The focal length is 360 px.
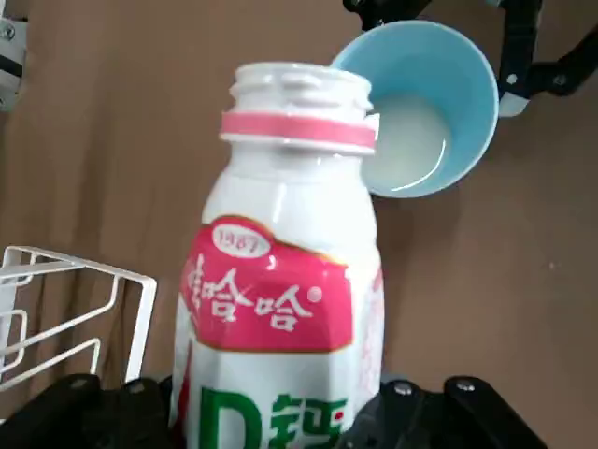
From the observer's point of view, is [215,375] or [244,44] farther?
[244,44]

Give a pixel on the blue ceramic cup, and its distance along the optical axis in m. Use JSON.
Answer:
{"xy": [429, 122], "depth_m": 0.209}

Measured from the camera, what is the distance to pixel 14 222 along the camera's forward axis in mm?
303

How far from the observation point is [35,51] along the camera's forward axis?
11.81 inches

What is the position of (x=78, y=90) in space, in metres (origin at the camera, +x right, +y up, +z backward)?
(-0.180, 0.113, -0.291)

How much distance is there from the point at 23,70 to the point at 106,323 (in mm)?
222

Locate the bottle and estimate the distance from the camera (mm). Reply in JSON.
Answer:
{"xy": [281, 280], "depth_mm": 76}

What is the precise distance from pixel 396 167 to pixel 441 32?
79 millimetres

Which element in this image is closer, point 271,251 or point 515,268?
point 271,251

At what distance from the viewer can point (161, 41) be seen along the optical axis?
27.5 centimetres

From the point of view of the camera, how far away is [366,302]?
8.4 cm

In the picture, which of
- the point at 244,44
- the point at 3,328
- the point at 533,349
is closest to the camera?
the point at 533,349

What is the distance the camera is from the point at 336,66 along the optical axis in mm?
163

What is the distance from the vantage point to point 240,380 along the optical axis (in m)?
0.078

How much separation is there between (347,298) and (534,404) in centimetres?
21.0

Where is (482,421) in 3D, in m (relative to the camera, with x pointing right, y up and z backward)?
(0.045, -0.047, -0.089)

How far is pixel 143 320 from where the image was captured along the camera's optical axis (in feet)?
0.883

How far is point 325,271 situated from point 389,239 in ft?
0.547

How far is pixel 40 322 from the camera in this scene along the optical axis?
0.969 ft
